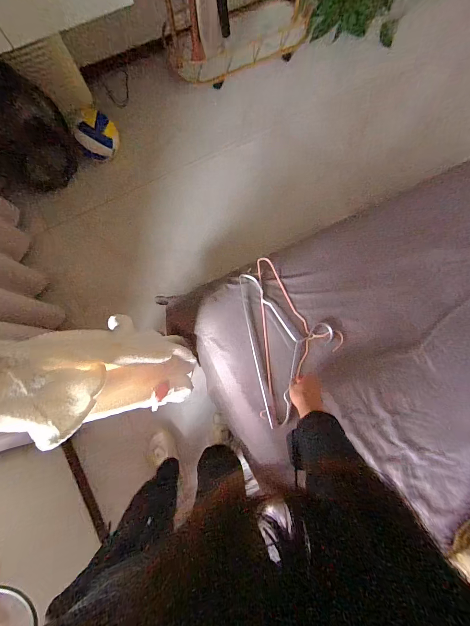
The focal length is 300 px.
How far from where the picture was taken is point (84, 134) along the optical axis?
52.93 inches

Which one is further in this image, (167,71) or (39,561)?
(167,71)

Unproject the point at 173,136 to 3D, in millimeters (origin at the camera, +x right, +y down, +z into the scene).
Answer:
(-325, -925, 1592)

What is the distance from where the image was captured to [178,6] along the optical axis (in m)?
1.249

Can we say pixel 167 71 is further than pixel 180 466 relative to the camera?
Yes

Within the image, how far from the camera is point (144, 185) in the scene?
1.627 meters

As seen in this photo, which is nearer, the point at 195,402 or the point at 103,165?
the point at 195,402

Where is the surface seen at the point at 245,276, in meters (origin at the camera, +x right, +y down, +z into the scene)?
(0.027, -0.098, 0.807)

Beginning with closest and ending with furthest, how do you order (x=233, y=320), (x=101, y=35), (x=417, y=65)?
(x=233, y=320)
(x=101, y=35)
(x=417, y=65)

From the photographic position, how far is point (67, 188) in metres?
1.460

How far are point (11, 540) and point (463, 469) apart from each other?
1163 mm

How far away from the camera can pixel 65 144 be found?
1.368 m

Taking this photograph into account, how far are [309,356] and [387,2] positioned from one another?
1.874m

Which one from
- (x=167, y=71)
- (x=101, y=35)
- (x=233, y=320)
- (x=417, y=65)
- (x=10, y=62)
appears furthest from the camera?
(x=417, y=65)

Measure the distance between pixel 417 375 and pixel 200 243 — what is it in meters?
1.332

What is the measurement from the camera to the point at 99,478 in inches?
47.20

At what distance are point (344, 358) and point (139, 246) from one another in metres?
1.344

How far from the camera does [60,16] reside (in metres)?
1.021

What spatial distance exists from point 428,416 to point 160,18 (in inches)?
70.27

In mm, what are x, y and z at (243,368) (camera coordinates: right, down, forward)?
(23, 143, 786)

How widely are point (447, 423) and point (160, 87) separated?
1809mm

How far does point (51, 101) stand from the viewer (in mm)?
1260

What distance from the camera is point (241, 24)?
5.384ft
